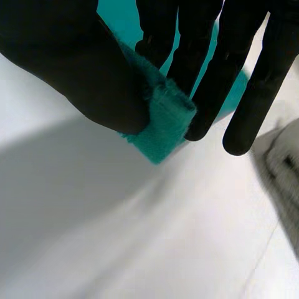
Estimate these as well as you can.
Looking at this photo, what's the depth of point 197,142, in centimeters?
Approx. 28.0 cm.
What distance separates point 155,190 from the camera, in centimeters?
Approx. 22.6 cm.
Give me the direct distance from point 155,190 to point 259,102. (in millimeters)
Approx. 132 mm.
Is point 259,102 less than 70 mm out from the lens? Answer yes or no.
No.
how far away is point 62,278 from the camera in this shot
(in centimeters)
Approx. 16.1 cm.
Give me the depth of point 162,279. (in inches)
Approx. 7.8 in.
